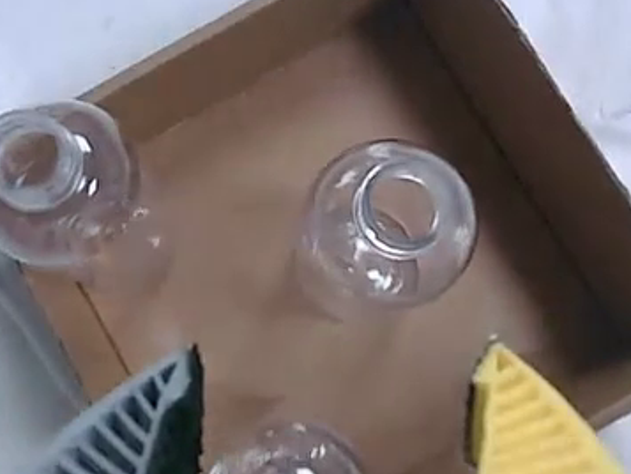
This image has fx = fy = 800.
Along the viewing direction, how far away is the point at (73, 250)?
~18.7 centimeters

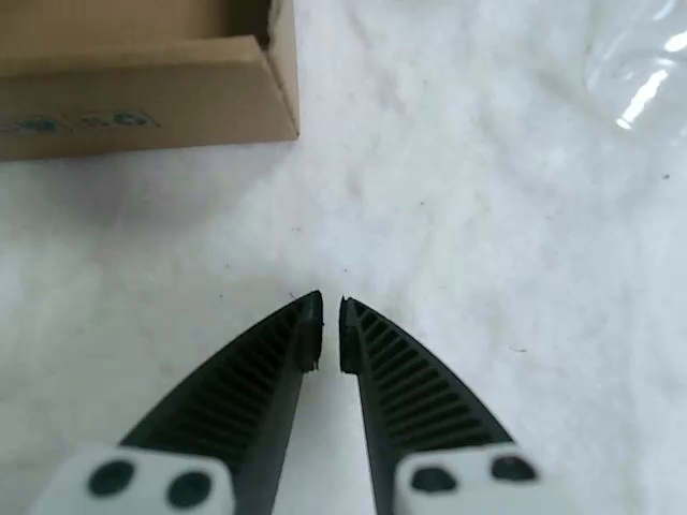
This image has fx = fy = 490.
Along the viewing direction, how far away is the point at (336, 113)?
~16.3 centimeters

